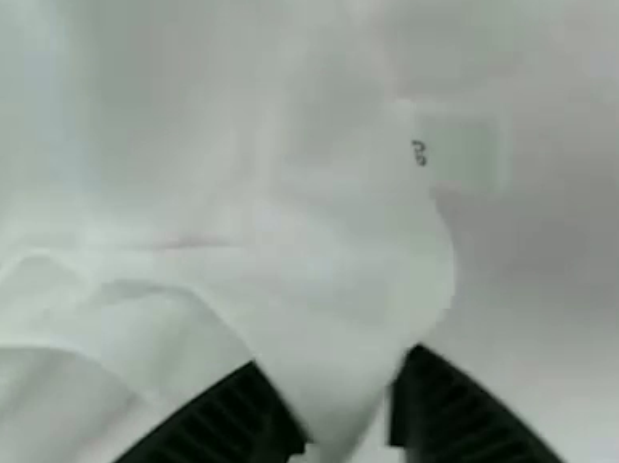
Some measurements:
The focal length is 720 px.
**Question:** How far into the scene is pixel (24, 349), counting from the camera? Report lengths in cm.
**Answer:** About 16 cm

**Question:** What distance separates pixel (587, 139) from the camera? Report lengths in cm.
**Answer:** About 15 cm

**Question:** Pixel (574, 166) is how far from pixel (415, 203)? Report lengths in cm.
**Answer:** About 3 cm

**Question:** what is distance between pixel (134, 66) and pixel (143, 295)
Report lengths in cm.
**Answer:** About 5 cm

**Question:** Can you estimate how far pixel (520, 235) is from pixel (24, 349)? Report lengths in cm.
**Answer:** About 11 cm

